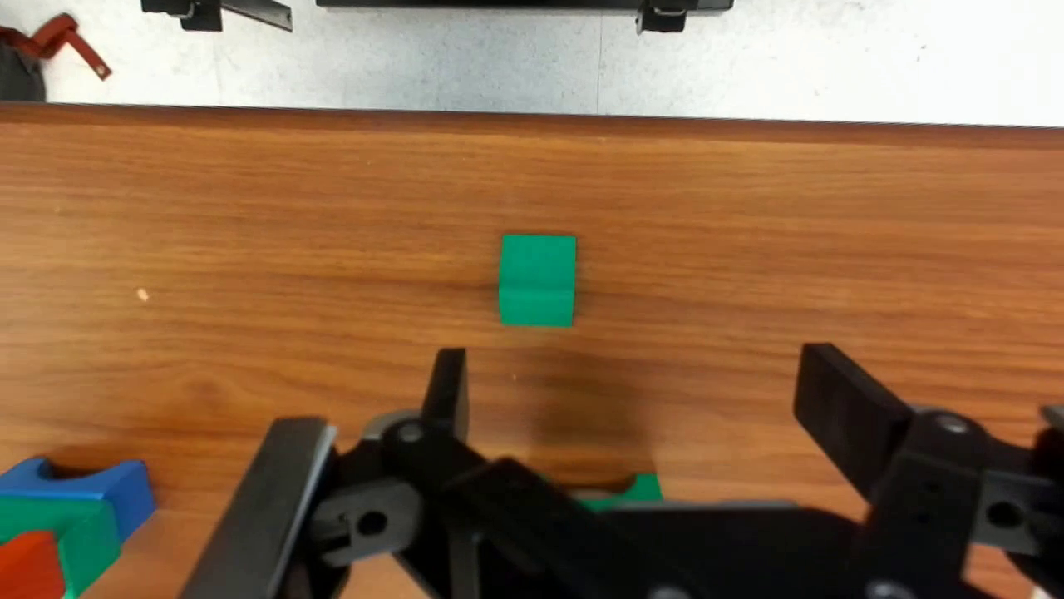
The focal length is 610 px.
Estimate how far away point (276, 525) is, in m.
0.09
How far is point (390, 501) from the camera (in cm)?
11.2
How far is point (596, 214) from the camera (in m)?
0.24
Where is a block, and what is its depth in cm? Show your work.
Position in the image: (538, 280)
Endpoints: (535, 326), (538, 235)
Span in the image = √((538 − 535)² + (326 − 235)²) = 91 px
Physical span ≈ 3.6 cm
Depth = focal length × physical span / span in the image = 610 × 3.6 / 91 = 24.1 cm
